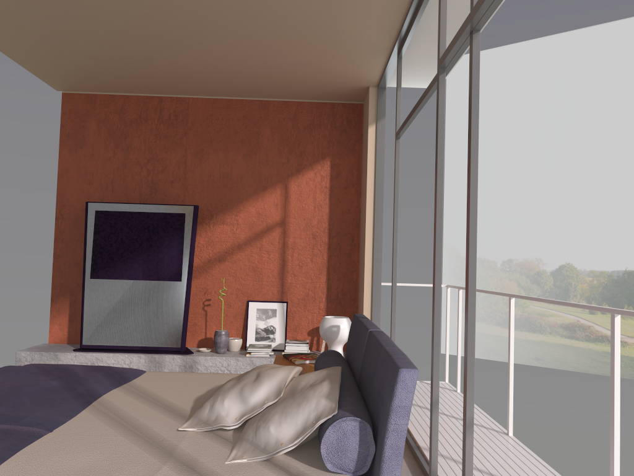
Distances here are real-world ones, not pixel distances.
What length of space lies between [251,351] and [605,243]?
17.7m

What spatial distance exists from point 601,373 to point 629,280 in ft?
11.3

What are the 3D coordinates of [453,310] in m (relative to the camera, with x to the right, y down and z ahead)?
(5.73, 3.03, 23.04)

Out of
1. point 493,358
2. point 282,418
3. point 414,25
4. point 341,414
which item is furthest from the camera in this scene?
point 493,358

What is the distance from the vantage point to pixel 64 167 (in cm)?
630

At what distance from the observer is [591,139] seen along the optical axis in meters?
20.1

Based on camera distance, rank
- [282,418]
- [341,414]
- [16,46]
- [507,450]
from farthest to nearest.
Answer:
1. [16,46]
2. [507,450]
3. [282,418]
4. [341,414]

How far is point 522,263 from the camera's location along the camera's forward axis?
21.4 meters

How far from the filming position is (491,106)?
73.9 feet

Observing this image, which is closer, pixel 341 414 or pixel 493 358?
pixel 341 414

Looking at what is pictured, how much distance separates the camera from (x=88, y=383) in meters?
2.86

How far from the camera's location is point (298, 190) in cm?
634

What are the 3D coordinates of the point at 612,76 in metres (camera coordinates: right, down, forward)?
(10.63, -5.81, 19.79)

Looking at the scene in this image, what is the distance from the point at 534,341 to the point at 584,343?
1.74 meters

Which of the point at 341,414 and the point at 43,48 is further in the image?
the point at 43,48

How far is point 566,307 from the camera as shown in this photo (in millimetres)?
20297

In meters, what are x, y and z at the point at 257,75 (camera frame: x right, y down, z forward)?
(-0.61, -1.66, 5.62)

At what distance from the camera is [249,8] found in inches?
163

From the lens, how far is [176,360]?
18.5 feet

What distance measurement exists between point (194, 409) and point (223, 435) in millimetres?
417

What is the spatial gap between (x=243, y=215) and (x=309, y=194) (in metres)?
0.80

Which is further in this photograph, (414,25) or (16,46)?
(16,46)

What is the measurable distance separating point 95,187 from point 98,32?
212 centimetres
